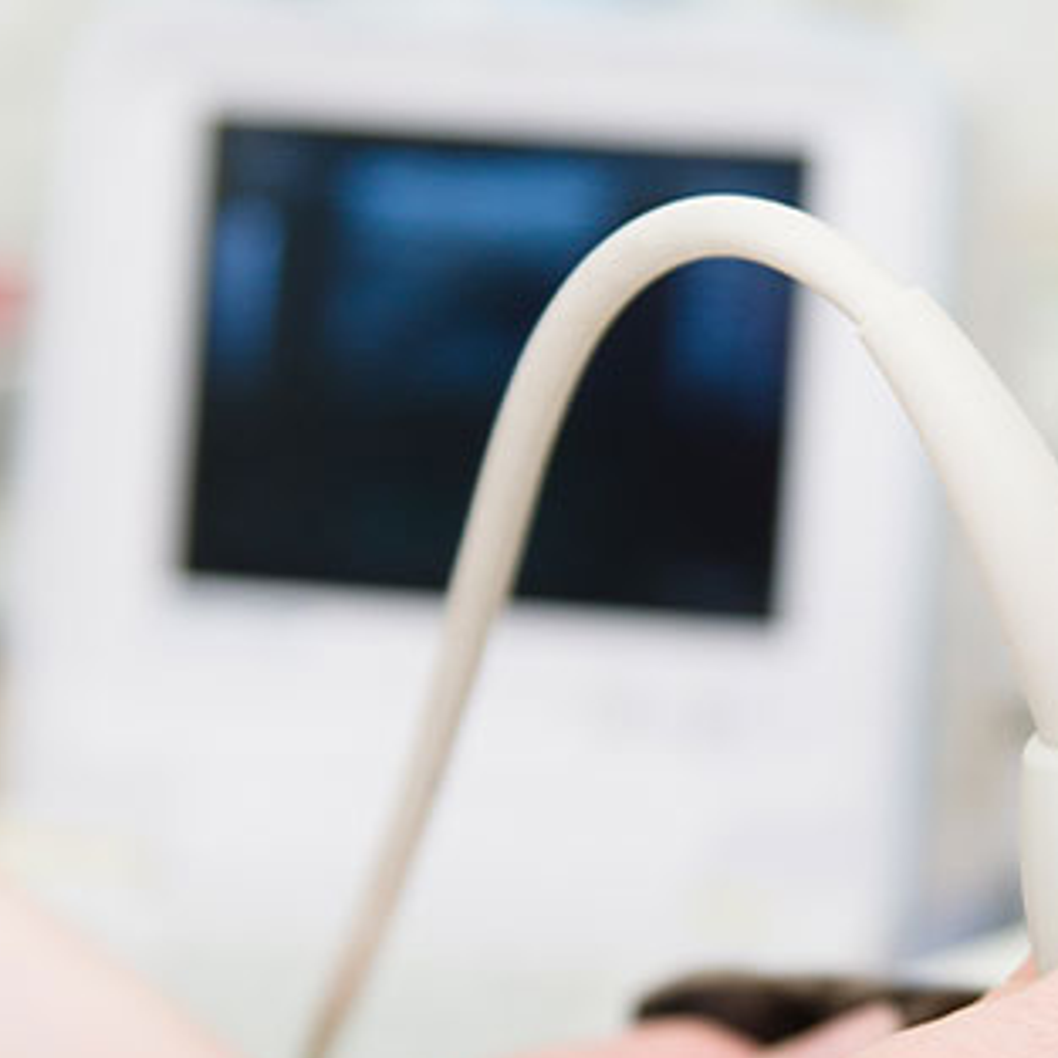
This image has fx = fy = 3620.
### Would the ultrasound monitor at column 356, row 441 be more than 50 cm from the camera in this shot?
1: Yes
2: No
1

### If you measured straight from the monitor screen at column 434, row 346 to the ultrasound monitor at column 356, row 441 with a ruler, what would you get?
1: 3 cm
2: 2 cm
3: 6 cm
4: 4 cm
4

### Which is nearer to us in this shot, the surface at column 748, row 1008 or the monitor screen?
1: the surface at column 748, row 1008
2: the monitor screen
1

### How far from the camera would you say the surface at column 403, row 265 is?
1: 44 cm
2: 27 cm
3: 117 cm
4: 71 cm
3

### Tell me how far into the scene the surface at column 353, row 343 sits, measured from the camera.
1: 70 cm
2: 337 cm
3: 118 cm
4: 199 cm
3

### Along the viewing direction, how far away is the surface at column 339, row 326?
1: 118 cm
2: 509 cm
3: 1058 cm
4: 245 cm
1

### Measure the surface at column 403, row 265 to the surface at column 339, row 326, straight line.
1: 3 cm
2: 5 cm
1

